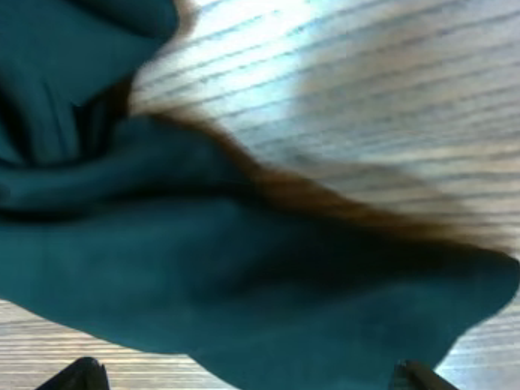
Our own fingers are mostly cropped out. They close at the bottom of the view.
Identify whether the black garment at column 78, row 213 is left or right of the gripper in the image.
For the black garment at column 78, row 213, it's left.

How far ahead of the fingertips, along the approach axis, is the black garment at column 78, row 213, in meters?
About 0.11 meters, forward only.

